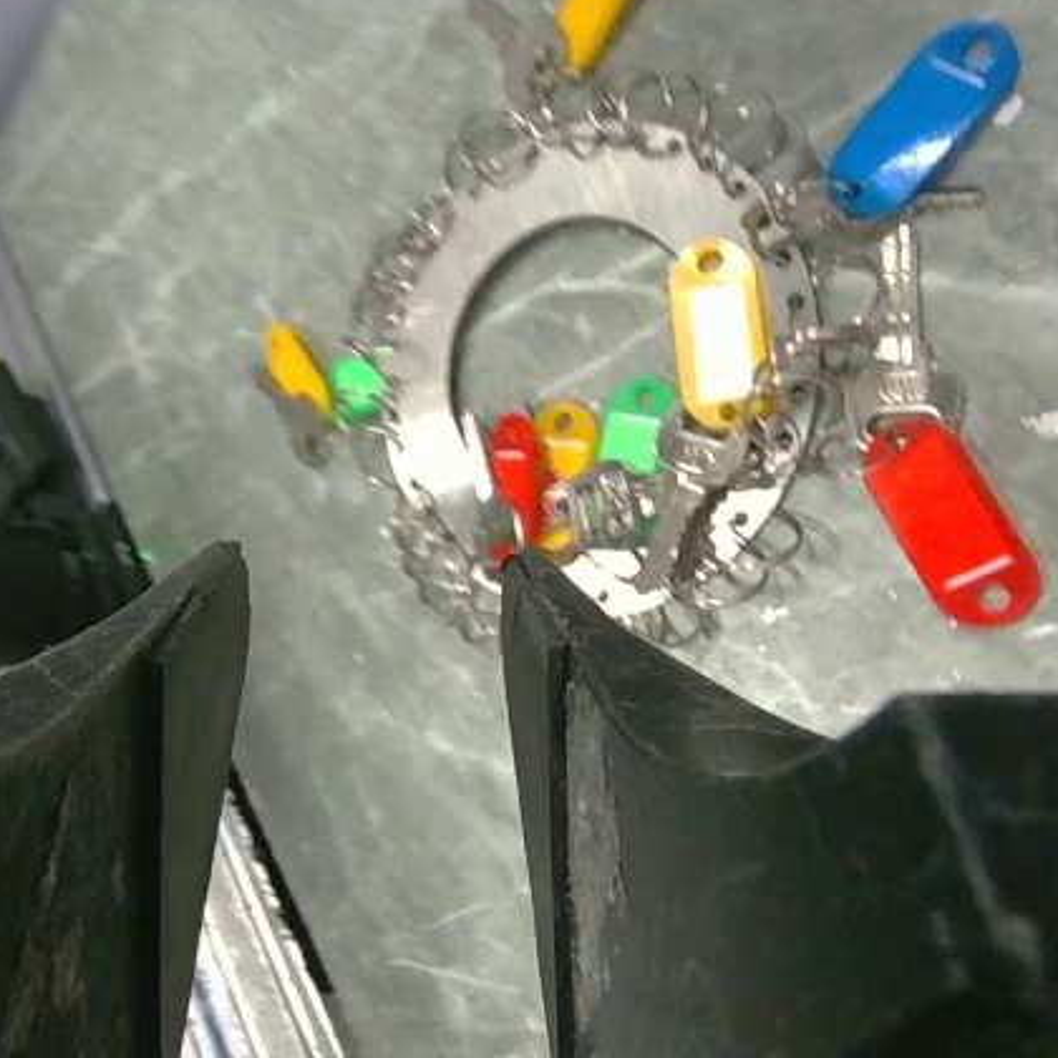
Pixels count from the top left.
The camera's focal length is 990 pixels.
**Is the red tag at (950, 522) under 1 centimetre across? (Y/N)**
N

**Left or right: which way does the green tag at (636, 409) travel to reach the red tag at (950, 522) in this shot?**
right

